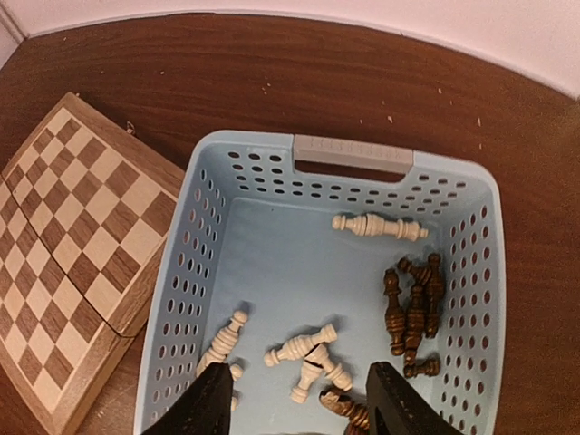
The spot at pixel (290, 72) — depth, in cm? 32.6cm.
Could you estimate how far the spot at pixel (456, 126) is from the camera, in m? The depth is 0.298m.
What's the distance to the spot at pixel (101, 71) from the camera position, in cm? 35.0cm or so.
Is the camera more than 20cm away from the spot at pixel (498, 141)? Yes
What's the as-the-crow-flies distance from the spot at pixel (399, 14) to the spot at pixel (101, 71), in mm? About 431mm apart.
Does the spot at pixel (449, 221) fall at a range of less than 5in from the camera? No
